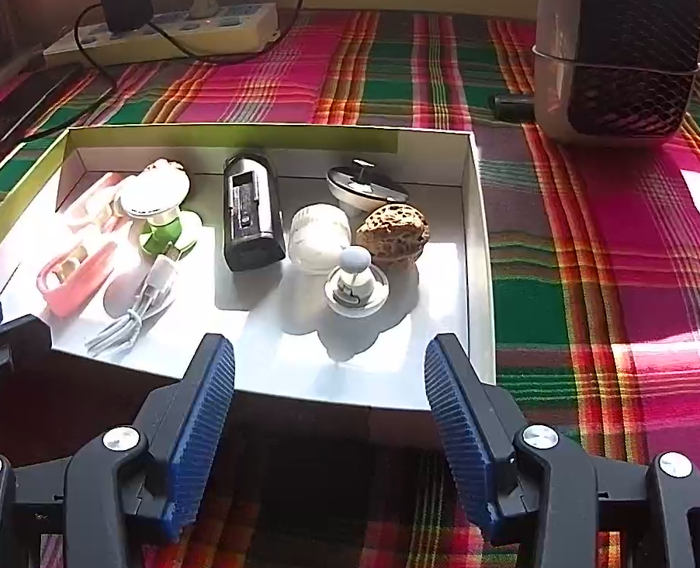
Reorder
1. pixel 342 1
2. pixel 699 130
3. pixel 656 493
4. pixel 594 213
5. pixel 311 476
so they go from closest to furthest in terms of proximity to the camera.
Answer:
pixel 656 493 → pixel 311 476 → pixel 594 213 → pixel 699 130 → pixel 342 1

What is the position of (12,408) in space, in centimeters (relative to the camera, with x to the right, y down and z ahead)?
(-15.0, 6.1, 17.1)

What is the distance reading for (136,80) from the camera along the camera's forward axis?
371mm

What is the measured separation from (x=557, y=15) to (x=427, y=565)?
27.2 centimetres

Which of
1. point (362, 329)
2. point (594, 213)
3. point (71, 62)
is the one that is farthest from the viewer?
point (71, 62)

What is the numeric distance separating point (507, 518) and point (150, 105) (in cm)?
36.0

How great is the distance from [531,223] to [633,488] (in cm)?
18.5

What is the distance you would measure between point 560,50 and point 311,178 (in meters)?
0.16

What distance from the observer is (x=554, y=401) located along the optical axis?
173mm

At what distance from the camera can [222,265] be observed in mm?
223

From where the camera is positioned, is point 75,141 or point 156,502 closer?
point 156,502

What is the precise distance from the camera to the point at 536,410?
17.2cm

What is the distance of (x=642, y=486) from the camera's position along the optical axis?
0.07m

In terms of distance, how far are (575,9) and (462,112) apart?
114 mm

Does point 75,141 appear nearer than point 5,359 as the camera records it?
No

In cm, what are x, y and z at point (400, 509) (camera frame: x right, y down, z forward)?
(1.8, 7.8, 15.1)

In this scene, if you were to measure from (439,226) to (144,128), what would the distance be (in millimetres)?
174

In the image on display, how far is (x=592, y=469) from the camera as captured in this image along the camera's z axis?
2.79 inches

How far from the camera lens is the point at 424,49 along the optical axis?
1.260 feet

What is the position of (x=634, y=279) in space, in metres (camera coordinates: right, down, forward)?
(0.142, 0.002, 0.209)

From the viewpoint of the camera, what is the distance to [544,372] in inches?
7.16

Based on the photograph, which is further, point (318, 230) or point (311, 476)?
point (318, 230)

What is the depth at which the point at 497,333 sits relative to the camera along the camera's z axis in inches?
7.69
